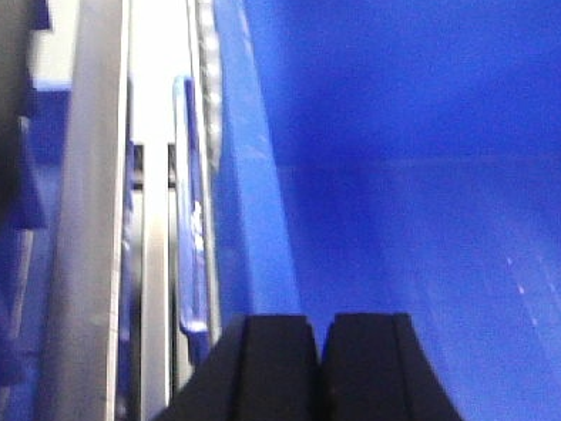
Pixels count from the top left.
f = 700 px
Let me know the depth of the spot at (520, 145). In millimetres, please. Tell me briefly.
=> I'd say 496 mm.
How far is the spot at (490, 258) away from the spot at (373, 252) in millimetres? Tell me briefly.
=> I'd say 74 mm.
Is the spot at (373, 252) in excess of 200 mm from the lens? Reply YES or NO.
=> YES.
